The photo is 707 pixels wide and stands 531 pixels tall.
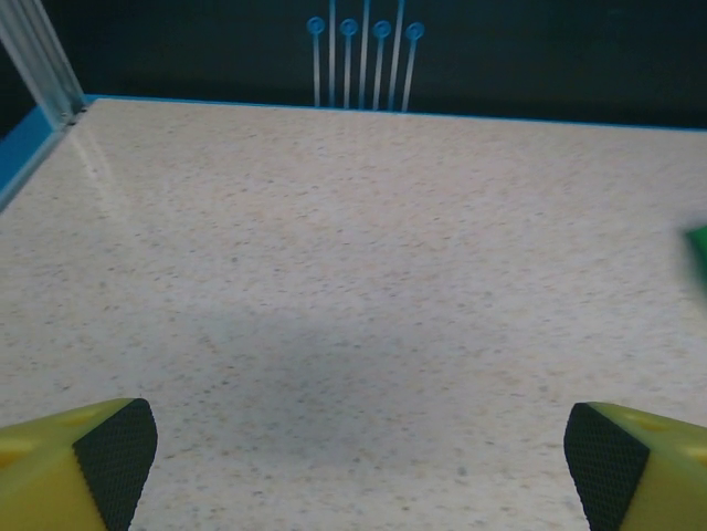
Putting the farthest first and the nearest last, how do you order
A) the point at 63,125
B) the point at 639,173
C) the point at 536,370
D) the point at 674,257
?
the point at 63,125
the point at 639,173
the point at 674,257
the point at 536,370

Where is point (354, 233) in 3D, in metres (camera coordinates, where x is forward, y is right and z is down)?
(0.387, 0.001, -0.028)

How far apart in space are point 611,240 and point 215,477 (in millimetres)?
379

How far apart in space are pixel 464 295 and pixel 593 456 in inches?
10.52

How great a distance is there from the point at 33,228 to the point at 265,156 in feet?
0.732

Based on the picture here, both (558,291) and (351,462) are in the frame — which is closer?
(351,462)

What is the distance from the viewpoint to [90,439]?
7.2 cm

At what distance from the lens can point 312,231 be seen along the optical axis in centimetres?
38.7

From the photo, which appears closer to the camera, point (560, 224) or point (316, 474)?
point (316, 474)

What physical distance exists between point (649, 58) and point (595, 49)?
0.214ft

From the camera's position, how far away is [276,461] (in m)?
0.260

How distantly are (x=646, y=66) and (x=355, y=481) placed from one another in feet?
1.821

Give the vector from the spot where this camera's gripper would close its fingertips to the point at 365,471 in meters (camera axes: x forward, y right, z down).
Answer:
(0.165, 0.006, 0.090)

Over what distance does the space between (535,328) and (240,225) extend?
26.4cm

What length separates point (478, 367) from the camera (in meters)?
0.305

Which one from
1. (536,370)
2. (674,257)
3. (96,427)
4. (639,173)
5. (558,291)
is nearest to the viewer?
(96,427)

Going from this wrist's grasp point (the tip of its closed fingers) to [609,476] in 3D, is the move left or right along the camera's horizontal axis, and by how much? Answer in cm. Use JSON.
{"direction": "right", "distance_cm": 4.6}

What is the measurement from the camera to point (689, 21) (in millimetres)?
463

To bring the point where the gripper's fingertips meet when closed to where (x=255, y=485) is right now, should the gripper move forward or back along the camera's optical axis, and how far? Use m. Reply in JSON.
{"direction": "forward", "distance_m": 0.158}

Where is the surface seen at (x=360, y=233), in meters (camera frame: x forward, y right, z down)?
(0.388, 0.006, -0.028)

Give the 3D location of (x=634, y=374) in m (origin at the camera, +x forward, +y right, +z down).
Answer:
(0.306, 0.202, 0.079)

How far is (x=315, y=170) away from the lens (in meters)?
0.444

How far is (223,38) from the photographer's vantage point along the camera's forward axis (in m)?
0.495

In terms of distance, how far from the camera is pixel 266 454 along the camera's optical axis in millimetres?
263

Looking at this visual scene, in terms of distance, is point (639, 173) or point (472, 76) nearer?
point (639, 173)

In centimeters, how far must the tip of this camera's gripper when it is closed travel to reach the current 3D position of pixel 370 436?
19.4

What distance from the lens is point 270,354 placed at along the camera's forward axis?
1.005 feet
